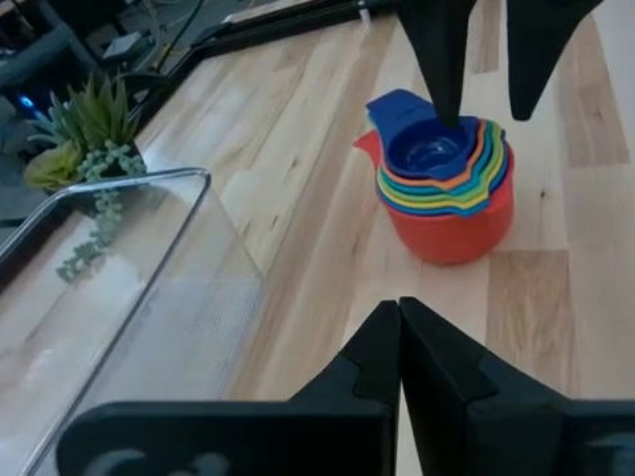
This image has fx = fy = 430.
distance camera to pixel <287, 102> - 513 millimeters.
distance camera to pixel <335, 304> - 286 millimeters.
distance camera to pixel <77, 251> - 446 millimeters.
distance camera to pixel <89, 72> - 3298 millimeters.
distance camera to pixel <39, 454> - 303 millimeters.
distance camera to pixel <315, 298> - 297 millimeters.
